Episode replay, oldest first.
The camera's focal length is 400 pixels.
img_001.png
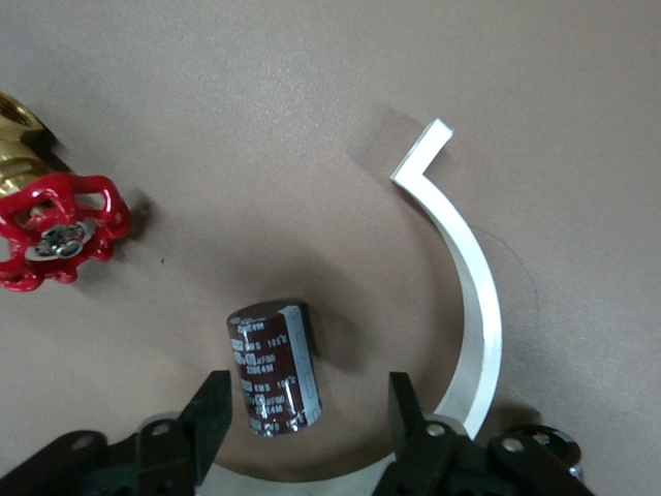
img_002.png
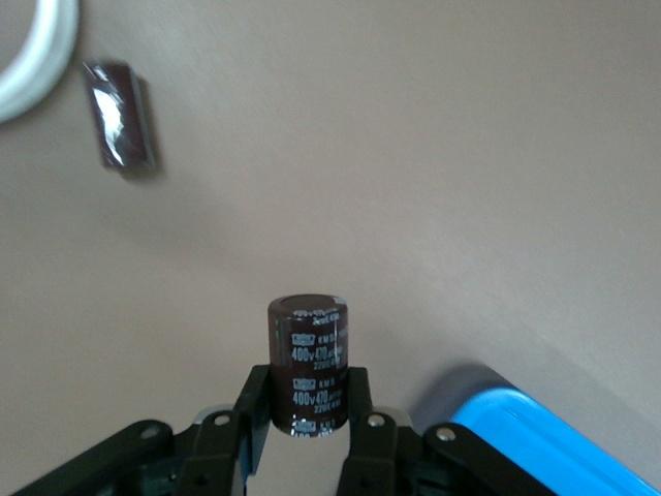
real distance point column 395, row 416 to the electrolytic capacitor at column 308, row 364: 3.5 centimeters
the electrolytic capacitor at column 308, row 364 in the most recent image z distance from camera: 13.5 centimeters
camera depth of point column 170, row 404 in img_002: 30.3 centimeters
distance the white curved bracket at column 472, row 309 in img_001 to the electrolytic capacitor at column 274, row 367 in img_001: 8.0 centimeters
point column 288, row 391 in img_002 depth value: 13.8 centimeters
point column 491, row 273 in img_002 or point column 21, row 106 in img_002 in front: Point column 21, row 106 in img_002
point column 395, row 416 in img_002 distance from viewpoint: 13.6 centimeters
